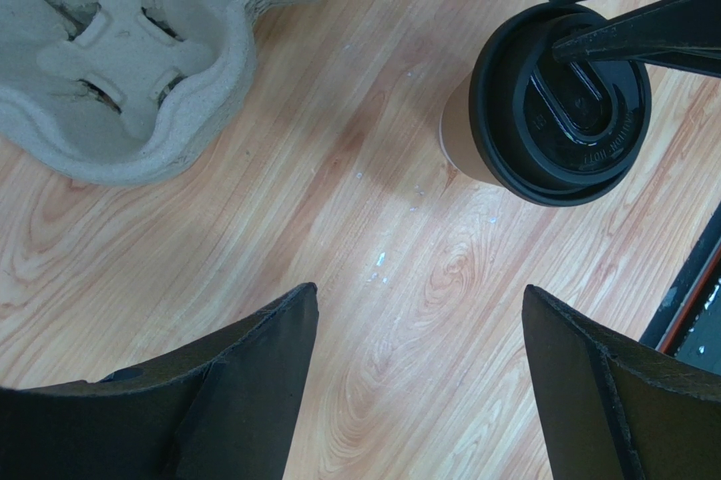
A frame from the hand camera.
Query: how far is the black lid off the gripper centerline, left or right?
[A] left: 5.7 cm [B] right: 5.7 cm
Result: [B] right: 5.7 cm
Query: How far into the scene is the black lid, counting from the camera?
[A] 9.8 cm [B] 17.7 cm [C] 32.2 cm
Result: [B] 17.7 cm
